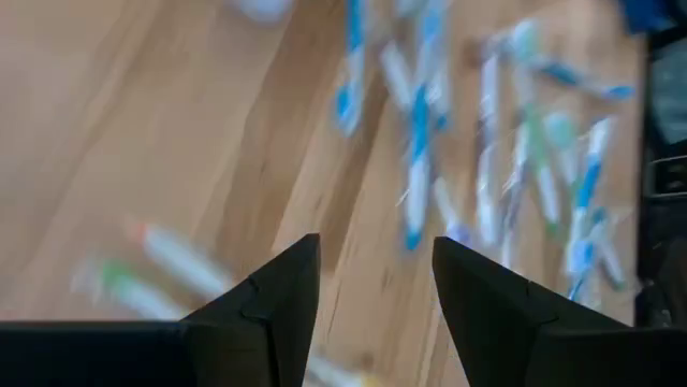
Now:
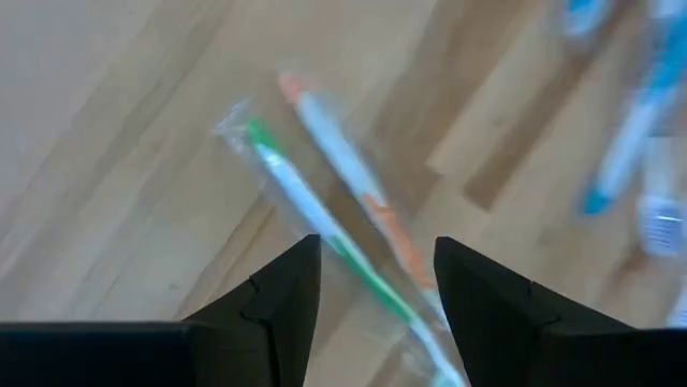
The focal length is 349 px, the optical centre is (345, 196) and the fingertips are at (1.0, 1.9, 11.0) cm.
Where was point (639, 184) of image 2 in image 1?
[438, 218]
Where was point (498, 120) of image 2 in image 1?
[318, 202]
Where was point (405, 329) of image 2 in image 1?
out of view
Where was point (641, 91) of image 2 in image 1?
[410, 156]
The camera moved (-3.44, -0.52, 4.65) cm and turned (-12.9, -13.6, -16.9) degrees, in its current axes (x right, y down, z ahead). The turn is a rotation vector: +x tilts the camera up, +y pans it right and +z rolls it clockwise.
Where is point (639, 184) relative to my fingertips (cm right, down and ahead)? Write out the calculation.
Match in image 1: (438, 218)
Lens distortion: small
With the camera's turn undone = (438, 218) rotated by (12.9, 13.6, 16.9) degrees = (534, 180)
Shift in x = 534 − 639 = -105 px
Pixels from centre = 534 − 345 = 189 px
Depth = (focal length × move right − pixels from centre × move ahead) / shift = (349 × (-3.44) − 189 × 4.65) / (-105) = (-1200.56 − 878.85) / (-105) = -2079.41 / (-105) = 19.8 cm
Right of the camera ≈ 16.9 cm
Down from the camera ≈ -0.7 cm
From the fingertips = (right, down, depth) − fingertips = (16.9, -0.7, 19.8) − (1.0, 1.9, 11.0) = (15.9, -2.6, 8.8) cm
Between the fingers? no
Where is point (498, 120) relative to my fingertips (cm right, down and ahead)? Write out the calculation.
Match in image 1: (318, 202)
Lens distortion: small
With the camera's turn undone = (318, 202) rotated by (12.9, 13.6, 16.9) degrees = (412, 127)
Shift in x = 412 − 498 = -86 px
Pixels from centre = 412 − 345 = 67 px
Depth = (focal length × move right − pixels from centre × move ahead) / shift = (349 × (-3.44) − 67 × 4.65) / (-86) = (-1200.56 − 311.55) / (-86) = -1512.11 / (-86) = 17.6 cm
Right of the camera = (x − centre x) × depth / focal length = (498 − 345) × 17.6 / 349 = 7.7 cm
Down from the camera = (y − centre y) × depth / focal length = (120 − 196) × 17.6 / 349 = -3.8 cm
From the fingertips = (right, down, depth) − fingertips = (7.7, -3.8, 17.6) − (1.0, 1.9, 11.0) = (6.7, -5.7, 6.6) cm
Between the fingers? no
